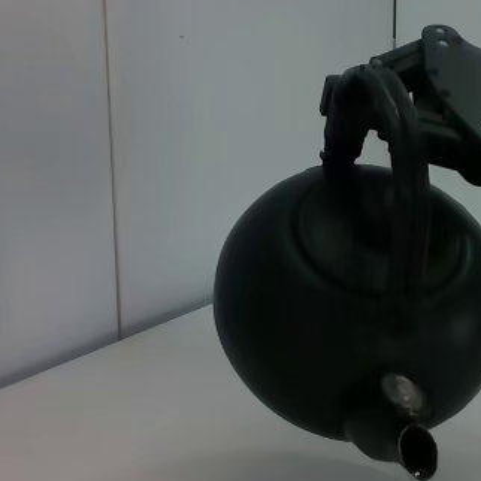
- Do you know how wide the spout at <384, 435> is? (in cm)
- 1.8 cm
